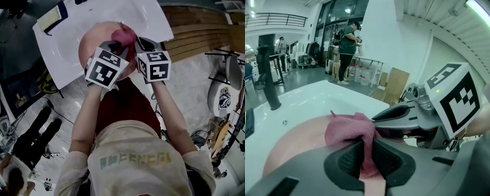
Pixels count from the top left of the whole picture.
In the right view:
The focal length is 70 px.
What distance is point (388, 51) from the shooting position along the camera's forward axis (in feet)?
6.934

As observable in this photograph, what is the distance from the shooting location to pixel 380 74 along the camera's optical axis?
2.383 metres

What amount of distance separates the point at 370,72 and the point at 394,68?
0.866 metres

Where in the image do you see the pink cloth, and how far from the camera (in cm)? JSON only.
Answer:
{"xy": [351, 130], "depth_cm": 9.0}

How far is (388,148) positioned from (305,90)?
38.1 cm

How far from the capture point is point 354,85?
78.51 inches

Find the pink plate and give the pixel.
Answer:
(289,145)

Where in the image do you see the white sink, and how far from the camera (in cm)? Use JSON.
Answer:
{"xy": [316, 95], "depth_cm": 26.0}

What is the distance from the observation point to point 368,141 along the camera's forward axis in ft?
0.284

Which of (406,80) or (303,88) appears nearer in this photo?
(303,88)

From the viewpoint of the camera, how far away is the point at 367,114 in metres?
0.246

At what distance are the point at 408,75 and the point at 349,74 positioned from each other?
2.001 m

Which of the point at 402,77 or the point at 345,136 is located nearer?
the point at 345,136

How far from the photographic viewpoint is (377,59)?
2321 millimetres

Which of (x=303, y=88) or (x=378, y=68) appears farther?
(x=378, y=68)

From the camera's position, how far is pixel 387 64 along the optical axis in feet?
7.520

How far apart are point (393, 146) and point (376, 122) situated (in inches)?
2.79

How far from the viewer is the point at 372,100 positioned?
12.93 inches

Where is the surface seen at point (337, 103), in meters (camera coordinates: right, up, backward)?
(-0.118, -0.021, -0.258)

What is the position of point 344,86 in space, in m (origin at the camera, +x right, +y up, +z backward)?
(-0.584, 0.317, -1.765)
